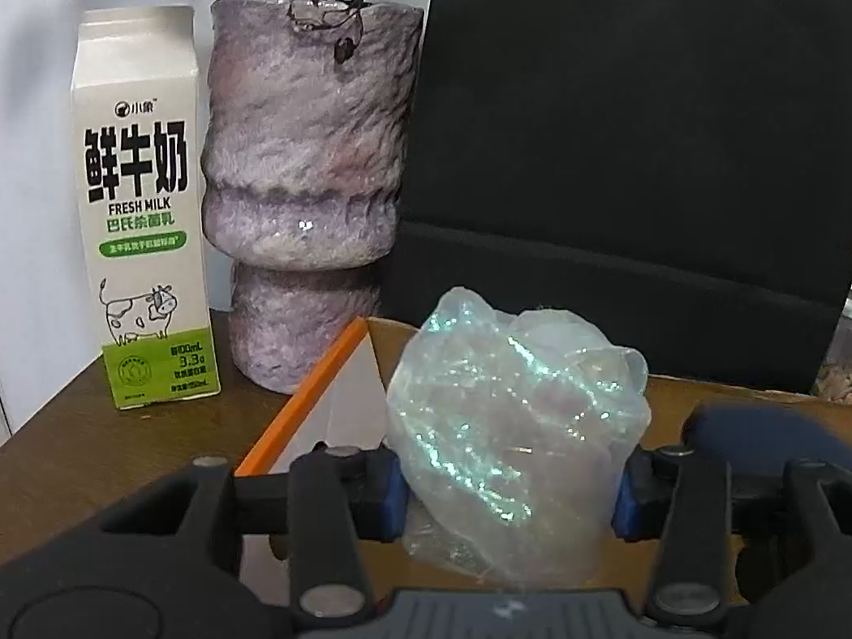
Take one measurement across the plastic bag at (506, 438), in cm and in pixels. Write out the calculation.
Actual size ≈ 4.9 cm
Edge pixels: (387, 397), (620, 477)
Size in the image = √((620 − 387)² + (477 − 397)²) = 246 px
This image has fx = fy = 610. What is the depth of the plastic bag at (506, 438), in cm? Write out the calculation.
Distance from the camera = focal length × actual size / size in the image = 610 × 4.9 / 246 = 12.2 cm
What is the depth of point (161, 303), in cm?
30.3
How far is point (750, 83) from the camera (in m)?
0.272
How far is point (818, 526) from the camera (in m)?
0.072
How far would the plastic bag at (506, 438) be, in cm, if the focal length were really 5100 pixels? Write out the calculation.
Distance from the camera = focal length × actual size / size in the image = 5100 × 4.9 / 246 = 101.6 cm
